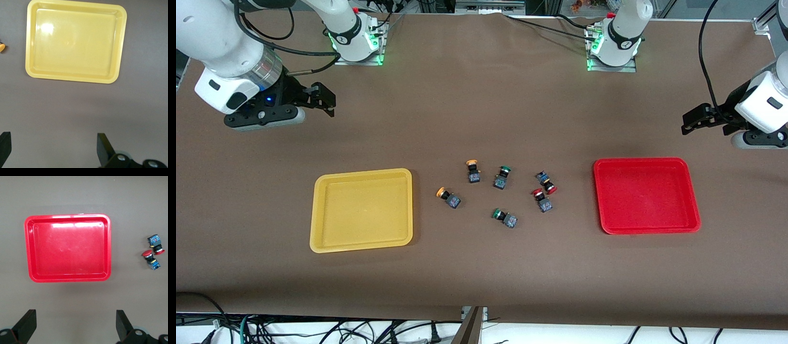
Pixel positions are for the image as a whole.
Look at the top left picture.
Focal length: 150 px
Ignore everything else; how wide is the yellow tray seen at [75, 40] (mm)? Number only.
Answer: 337
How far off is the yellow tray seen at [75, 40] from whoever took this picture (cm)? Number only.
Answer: 52.8
